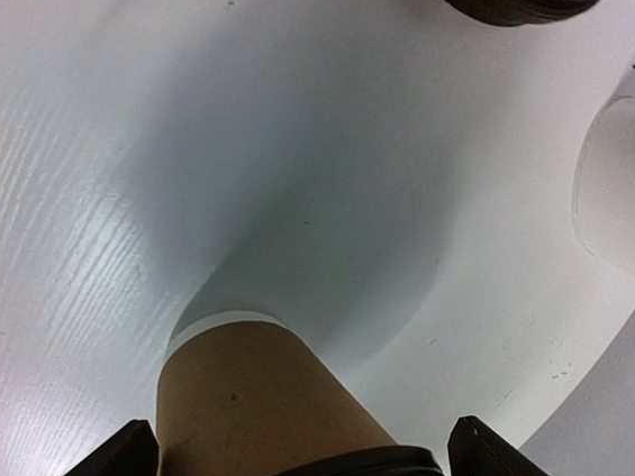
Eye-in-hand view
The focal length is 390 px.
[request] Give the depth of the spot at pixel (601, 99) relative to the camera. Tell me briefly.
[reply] The camera is separated from the spot at pixel (601, 99) by 16.8 cm.
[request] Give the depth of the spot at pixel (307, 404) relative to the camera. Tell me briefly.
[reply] The camera is separated from the spot at pixel (307, 404) by 9.4 cm.
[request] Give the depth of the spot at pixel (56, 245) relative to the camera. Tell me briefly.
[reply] The camera is separated from the spot at pixel (56, 245) by 12.1 cm.
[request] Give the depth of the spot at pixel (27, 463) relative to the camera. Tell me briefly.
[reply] The camera is separated from the spot at pixel (27, 463) by 15.0 cm.
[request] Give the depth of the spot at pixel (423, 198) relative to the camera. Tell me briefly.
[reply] The camera is separated from the spot at pixel (423, 198) by 15.7 cm.
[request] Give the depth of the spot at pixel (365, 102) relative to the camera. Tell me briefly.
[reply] The camera is separated from the spot at pixel (365, 102) by 13.6 cm.
